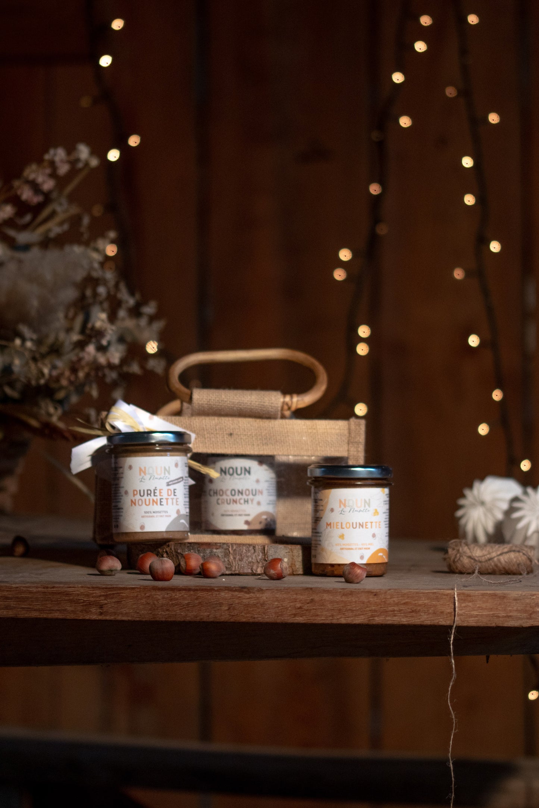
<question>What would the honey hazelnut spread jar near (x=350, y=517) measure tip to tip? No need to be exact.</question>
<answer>9 cm</answer>
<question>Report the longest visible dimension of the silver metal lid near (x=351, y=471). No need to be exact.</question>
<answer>7 cm</answer>
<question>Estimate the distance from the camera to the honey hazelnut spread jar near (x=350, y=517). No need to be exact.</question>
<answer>100 cm</answer>
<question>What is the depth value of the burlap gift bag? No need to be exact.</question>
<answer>113 cm</answer>
